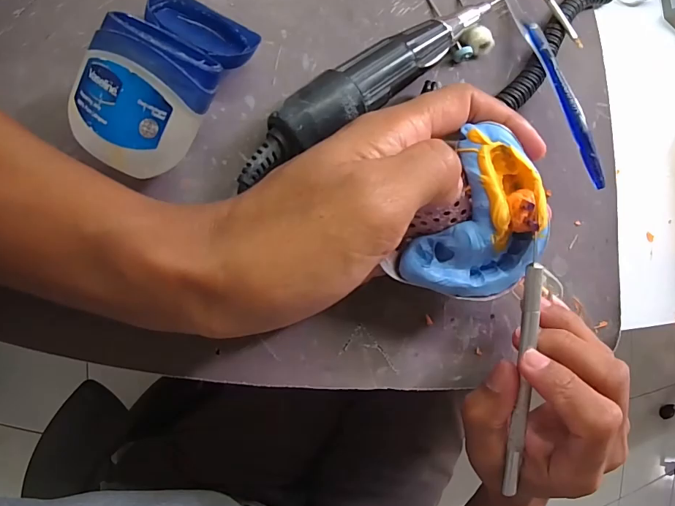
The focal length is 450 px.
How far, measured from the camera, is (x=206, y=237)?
0.128 metres

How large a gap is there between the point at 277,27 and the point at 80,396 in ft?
1.582

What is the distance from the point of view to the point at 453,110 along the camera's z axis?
162mm

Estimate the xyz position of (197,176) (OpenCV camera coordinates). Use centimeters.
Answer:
(-6.1, -3.1, 18.7)

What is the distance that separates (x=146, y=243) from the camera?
124 millimetres

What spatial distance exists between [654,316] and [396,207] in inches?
10.40

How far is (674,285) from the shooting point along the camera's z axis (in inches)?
11.10

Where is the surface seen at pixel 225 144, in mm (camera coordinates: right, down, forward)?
(-51, -47, 192)

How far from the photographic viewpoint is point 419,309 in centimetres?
21.3

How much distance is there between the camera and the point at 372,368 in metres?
0.203

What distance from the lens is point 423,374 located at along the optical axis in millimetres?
211

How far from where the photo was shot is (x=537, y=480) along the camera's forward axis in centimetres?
17.6

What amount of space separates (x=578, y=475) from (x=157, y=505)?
9.48 inches

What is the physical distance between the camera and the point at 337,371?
19.8 centimetres

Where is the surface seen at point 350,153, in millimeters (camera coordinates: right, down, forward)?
(4, -31, 138)
